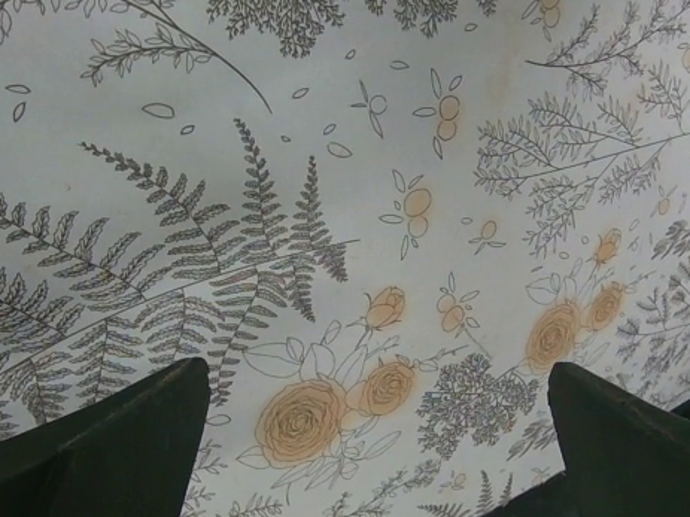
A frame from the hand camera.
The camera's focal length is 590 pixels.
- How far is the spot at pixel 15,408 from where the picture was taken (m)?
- 0.176 meters
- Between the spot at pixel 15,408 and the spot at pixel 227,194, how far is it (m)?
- 0.090 meters
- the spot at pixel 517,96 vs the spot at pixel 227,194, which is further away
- the spot at pixel 517,96
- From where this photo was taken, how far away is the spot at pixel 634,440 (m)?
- 0.096 meters
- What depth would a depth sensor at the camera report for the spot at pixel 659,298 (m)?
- 0.347 meters
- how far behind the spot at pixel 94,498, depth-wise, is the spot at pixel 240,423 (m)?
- 0.126 meters
